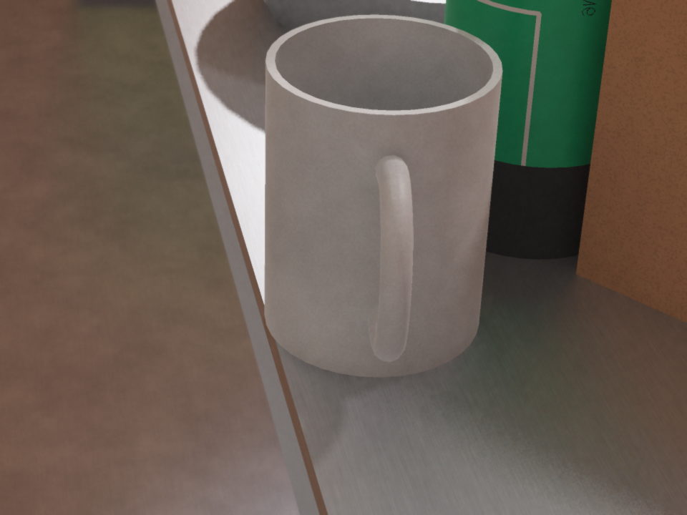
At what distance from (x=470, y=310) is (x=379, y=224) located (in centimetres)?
5.9

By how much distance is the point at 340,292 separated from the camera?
50.7cm

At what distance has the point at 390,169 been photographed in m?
0.47

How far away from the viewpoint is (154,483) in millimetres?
1494

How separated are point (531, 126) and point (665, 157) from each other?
0.172 ft

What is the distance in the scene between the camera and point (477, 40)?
520mm

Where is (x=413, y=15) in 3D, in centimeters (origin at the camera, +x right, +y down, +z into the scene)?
(3.2, -10.9, 69.7)

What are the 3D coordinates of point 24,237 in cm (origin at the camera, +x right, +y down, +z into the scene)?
(-38.6, -2.5, 187.2)

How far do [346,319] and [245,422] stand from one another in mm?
1081

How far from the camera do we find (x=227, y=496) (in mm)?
1481

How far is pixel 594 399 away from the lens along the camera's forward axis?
0.52 m

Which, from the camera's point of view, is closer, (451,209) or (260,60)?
(451,209)

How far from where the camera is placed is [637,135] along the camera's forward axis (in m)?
0.54

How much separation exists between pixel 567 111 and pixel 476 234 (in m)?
0.07

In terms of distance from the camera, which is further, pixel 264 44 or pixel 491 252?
pixel 264 44

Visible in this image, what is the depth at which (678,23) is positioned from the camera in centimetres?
51.1

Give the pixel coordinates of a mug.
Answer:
[367, 164]
